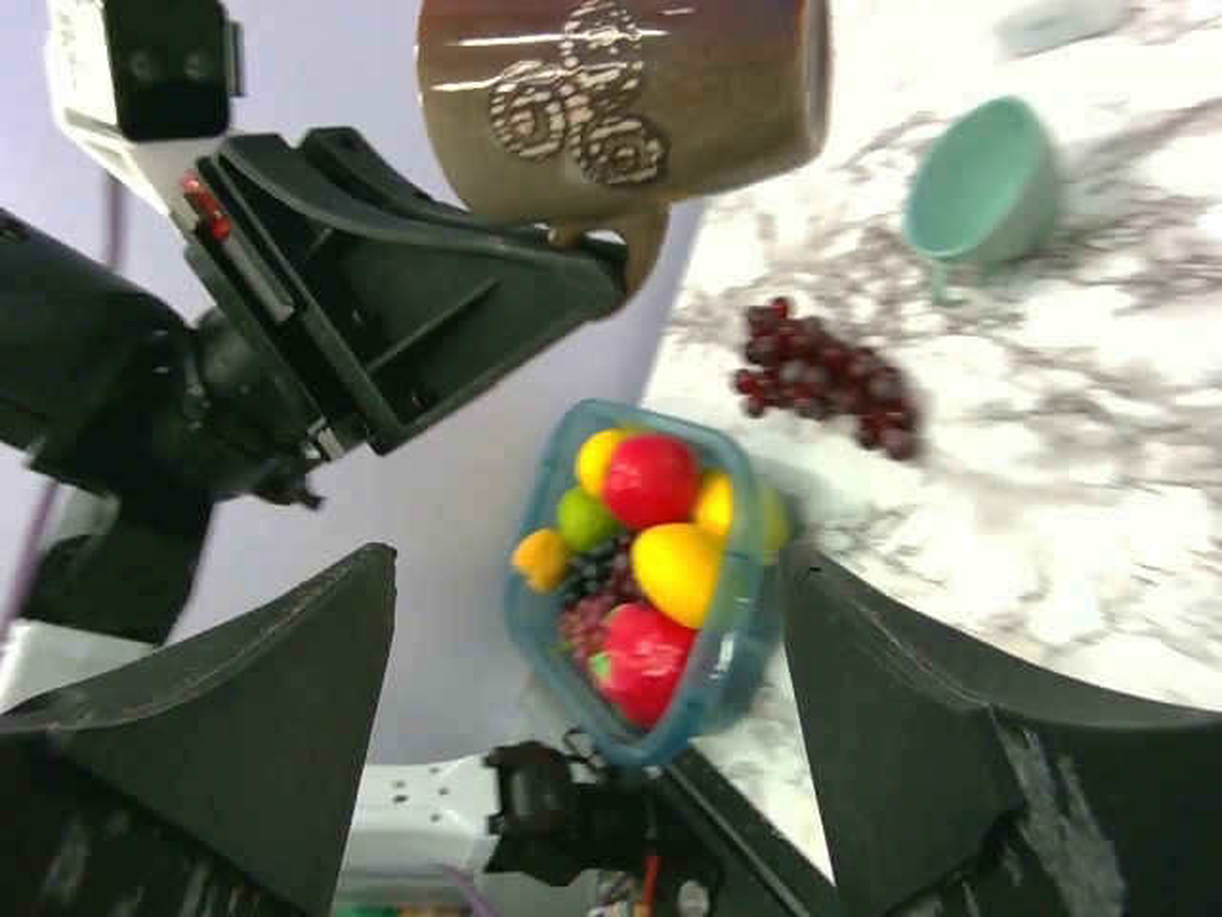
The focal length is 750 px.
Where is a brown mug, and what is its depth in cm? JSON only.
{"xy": [579, 115], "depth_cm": 16.2}
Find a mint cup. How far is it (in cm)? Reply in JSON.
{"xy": [978, 199], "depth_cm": 46.6}
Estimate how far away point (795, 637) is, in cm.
13.5
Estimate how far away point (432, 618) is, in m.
0.81
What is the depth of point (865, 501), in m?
0.51
